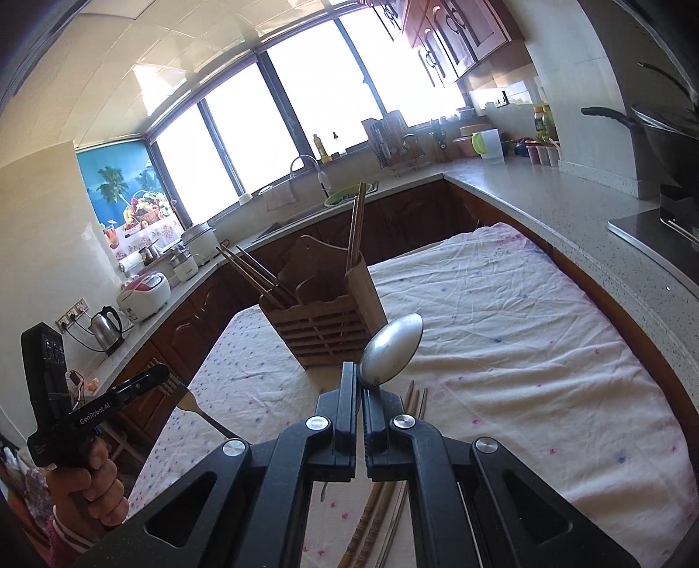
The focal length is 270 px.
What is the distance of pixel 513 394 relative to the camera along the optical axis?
0.773 feet

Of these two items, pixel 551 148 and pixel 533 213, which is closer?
pixel 533 213

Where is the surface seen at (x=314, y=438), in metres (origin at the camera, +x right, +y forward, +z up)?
(-0.012, 0.073, -0.042)

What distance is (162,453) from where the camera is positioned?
33.8 cm

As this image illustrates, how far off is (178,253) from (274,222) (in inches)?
30.01

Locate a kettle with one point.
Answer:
(107, 323)

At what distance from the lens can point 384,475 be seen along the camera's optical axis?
67 mm

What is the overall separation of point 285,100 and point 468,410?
222.9 centimetres

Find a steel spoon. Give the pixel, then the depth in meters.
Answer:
(393, 350), 0.102 meters

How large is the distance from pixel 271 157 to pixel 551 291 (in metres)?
2.142

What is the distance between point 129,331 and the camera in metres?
1.125

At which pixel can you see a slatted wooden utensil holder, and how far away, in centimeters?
(328, 326), 35.3 centimeters

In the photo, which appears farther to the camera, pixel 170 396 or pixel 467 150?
pixel 467 150

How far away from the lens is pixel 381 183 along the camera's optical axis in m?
1.456

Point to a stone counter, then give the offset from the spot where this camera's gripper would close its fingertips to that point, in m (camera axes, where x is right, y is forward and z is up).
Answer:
[568,192], offset (0.518, 0.333, 0.297)

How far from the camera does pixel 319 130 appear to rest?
5.655ft

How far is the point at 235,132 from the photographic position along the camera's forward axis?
1.757 metres

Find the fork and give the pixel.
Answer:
(186,396)

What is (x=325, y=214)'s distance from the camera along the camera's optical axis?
1.339m

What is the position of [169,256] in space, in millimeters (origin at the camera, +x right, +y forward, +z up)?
(-1418, 1679, 329)

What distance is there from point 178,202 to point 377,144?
6.265 feet

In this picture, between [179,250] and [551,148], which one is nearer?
[551,148]
